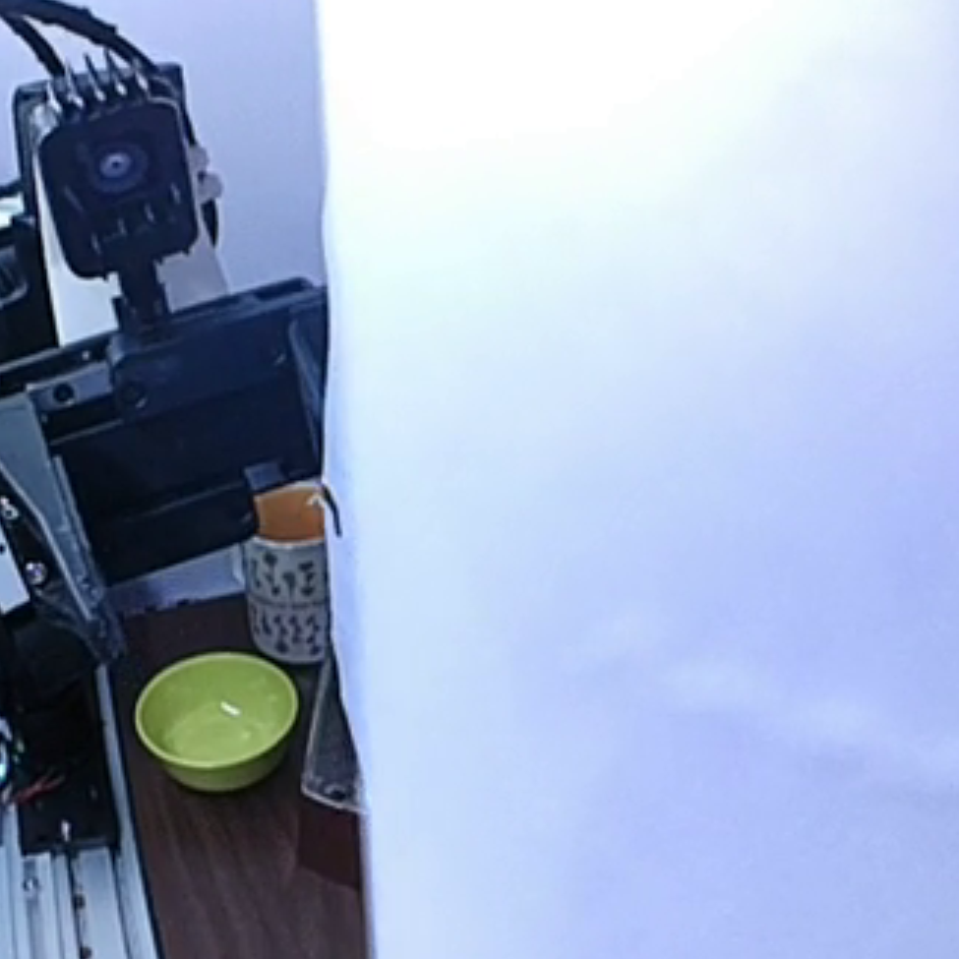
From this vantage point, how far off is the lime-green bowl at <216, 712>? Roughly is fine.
about 71 centimeters
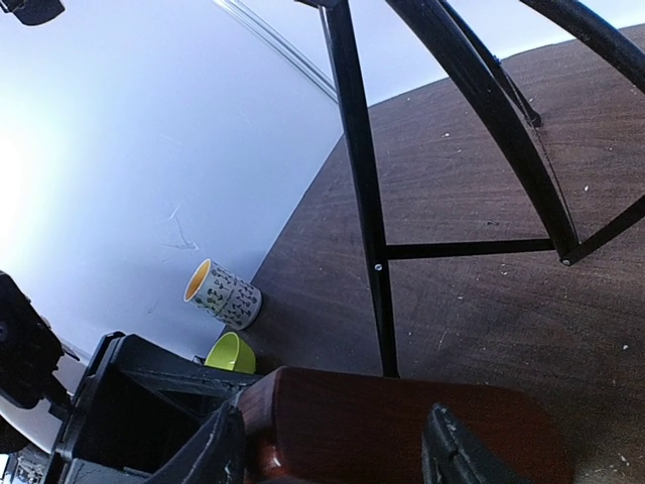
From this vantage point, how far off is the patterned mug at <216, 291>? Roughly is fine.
about 55 centimeters
